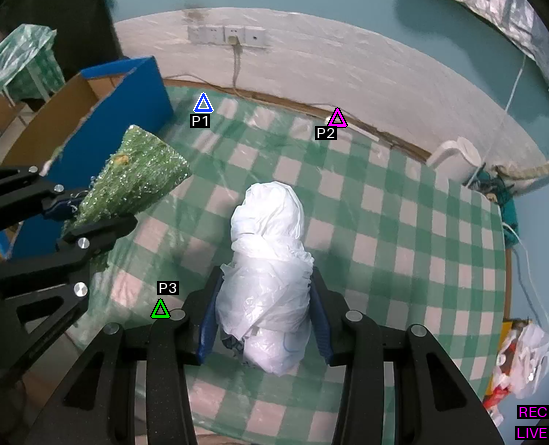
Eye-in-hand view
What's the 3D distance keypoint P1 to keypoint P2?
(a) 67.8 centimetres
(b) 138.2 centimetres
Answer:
a
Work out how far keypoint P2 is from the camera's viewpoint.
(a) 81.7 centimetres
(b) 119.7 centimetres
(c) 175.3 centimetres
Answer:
a
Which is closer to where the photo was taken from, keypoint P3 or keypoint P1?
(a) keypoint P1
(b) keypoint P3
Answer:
b
